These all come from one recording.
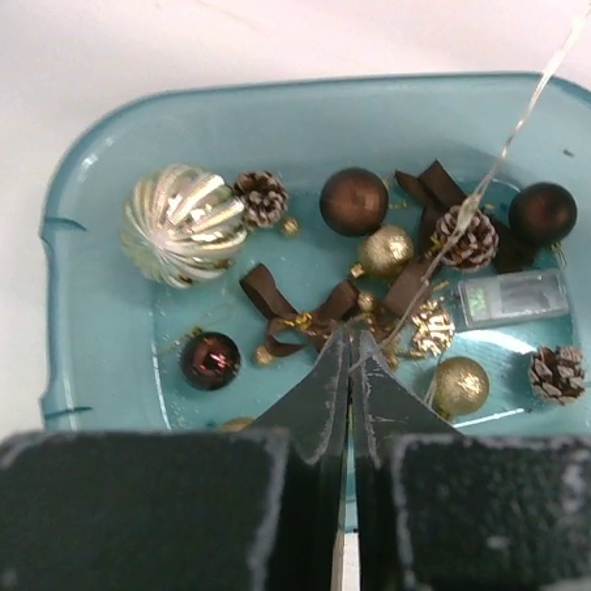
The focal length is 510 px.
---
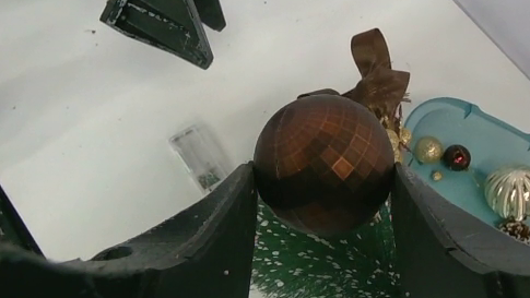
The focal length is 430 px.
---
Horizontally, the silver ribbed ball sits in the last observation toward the right.
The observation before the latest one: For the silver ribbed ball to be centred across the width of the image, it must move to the right.
